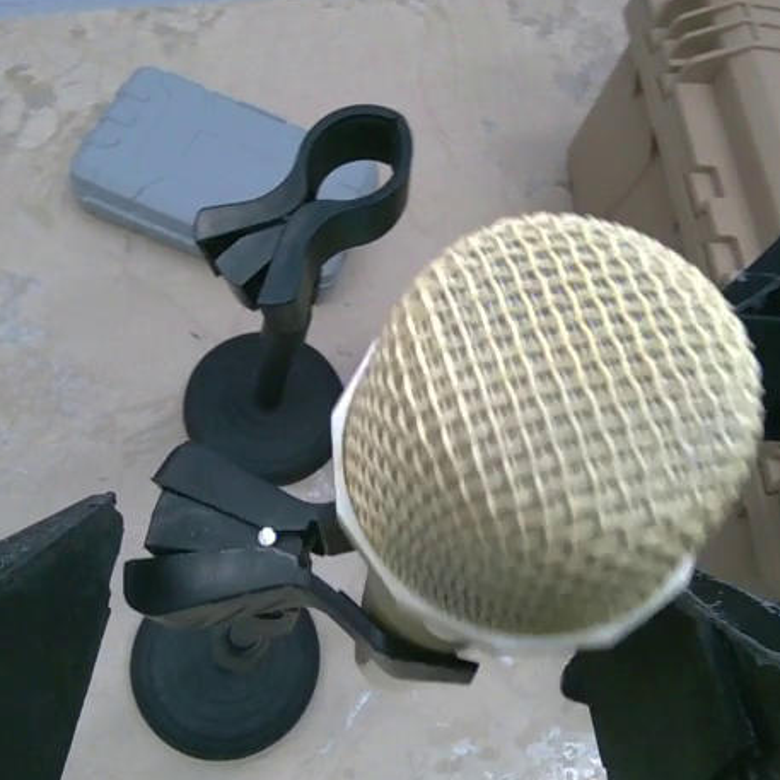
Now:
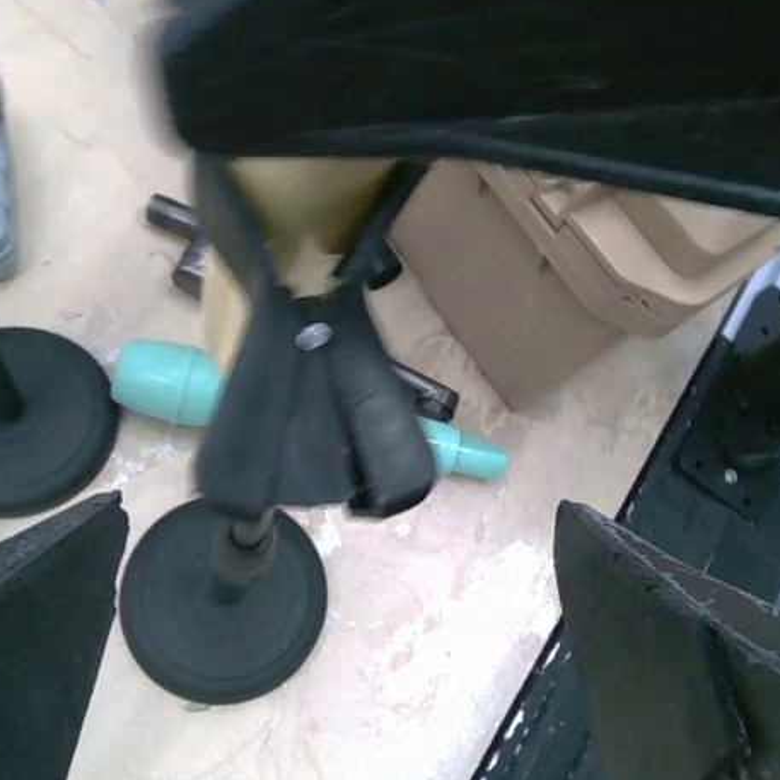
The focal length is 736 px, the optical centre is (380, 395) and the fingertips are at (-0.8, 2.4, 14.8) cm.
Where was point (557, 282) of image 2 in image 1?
[746, 535]
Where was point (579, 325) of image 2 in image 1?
[746, 577]
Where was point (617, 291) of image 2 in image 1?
out of view
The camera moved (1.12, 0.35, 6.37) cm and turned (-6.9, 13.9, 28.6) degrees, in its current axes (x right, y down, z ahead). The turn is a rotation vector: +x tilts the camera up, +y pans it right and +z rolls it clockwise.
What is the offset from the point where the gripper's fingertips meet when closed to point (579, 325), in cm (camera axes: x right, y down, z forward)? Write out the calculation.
Match in image 1: (746, 577)
Lens distortion: small
Corrected for the turn = (746, 577) rotated by (6.9, -13.9, -28.6) degrees = (564, 341)
Disparity in y = 341 − 325 = 16 px
Pixels from centre = 341 − 395 = -54 px
Depth = (focal length × move down − pixels from centre × move ahead) ÷ disparity = (736 × 0.35 − (-54) × 6.37) ÷ 16 = (257.6 − (-343.98)) ÷ 16 = 601.58 ÷ 16 = 37.6 cm
Right of the camera = (x − centre x) × depth ÷ focal length = (579 − 380) × 37.6 ÷ 736 = 10.2 cm
Down from the camera = (y − centre y) × depth ÷ focal length = (325 − 395) × 37.6 ÷ 736 = -3.6 cm
From the fingertips = (right, down, depth) − fingertips = (10.2, -3.6, 37.6) − (-0.8, 2.4, 14.8) = (11.0, -6.0, 22.8) cm
Between the fingers? no
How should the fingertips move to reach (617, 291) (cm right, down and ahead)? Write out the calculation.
Match in image 1: out of view, so can't triangulate
Estimated depth ≈ 32.2 cm
Right of the camera = (x − centre x) × depth ÷ focal length = (617 − 380) × 32.2 ÷ 736 = 10.4 cm
Down from the camera = (y − centre y) × depth ÷ focal length = (291 − 395) × 32.2 ÷ 736 = -4.5 cm
From the fingertips = (right, down, depth) − fingertips = (10.4, -4.5, 32.2) − (-0.8, 2.4, 14.8) = (11.2, -6.9, 17.4) cm
Between the fingers? no
